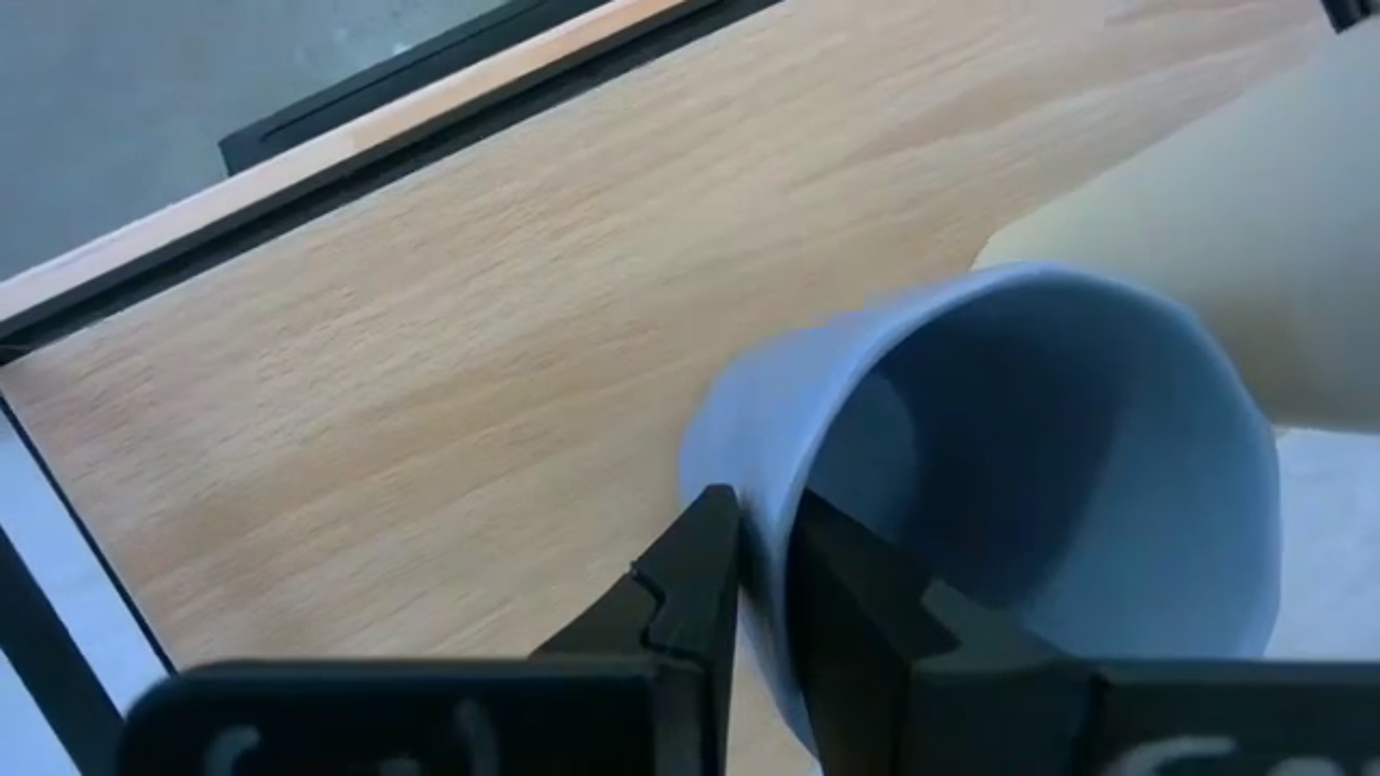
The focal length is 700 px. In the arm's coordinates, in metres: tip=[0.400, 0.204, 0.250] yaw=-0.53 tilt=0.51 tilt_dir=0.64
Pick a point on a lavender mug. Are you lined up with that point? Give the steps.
Lavender mug: at (1014, 464)
Where the gripper would land: (670, 503)
Error right in the image ~ 0.066 m
Error up in the image ~ 0.010 m
Image right, in the arm's axes = (cos(yaw), sin(yaw)) = (cos(-0.53), sin(-0.53)) = (0.863, -0.506)
Image up, in the arm's axes = (-sin(yaw), cos(yaw)) = (0.506, 0.863)
Move = error right * image right + error up * image up = 0.066 * (0.863, -0.506) + 0.010 * (0.506, 0.863) = (0.062, -0.025) m
New position = tip + move = (0.400, 0.204) + (0.062, -0.025) = (0.462, 0.179) m
Length of the move = sqrt(0.062**2 + (-0.025)**2) = 0.067 m
Lined up (within 0.02 m)? 0.067 >= 0.02, so no
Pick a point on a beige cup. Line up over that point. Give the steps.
Beige cup: at (1271, 238)
Where the gripper would land: (670, 503)
Error right in the image ~ 0.078 m
Error up in the image ~ 0.045 m
Image right, in the arm's axes = (cos(yaw), sin(yaw)) = (cos(-0.53), sin(-0.53)) = (0.863, -0.506)
Image up, in the arm's axes = (-sin(yaw), cos(yaw)) = (0.506, 0.863)
Move = error right * image right + error up * image up = 0.078 * (0.863, -0.506) + 0.045 * (0.506, 0.863) = (0.090, -0.001) m
New position = tip + move = (0.400, 0.204) + (0.090, -0.001) = (0.490, 0.203) m
Length of the move = sqrt(0.090**2 + (-0.001)**2) = 0.090 m
Lined up already (within 0.02 m)? 0.090 >= 0.02, so no
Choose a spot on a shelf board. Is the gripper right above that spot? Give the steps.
Shelf board: at (432, 367)
Where the gripper would land: (670, 503)
Error right in the image ~ -0.063 m
Error up in the image ~ 0.036 m
Image right, in the arm's axes = (cos(yaw), sin(yaw)) = (cos(-0.53), sin(-0.53)) = (0.863, -0.506)
Image up, in the arm's axes = (-sin(yaw), cos(yaw)) = (0.506, 0.863)
Move = error right * image right + error up * image up = -0.063 * (0.863, -0.506) + 0.036 * (0.506, 0.863) = (-0.036, 0.063) m
New position = tip + move = (0.400, 0.204) + (-0.036, 0.063) = (0.364, 0.267) m
Length of the move = sqrt((-0.036)**2 + 0.063**2) = 0.073 m
Lined up (within 0.02 m)? 0.073 >= 0.02, so no
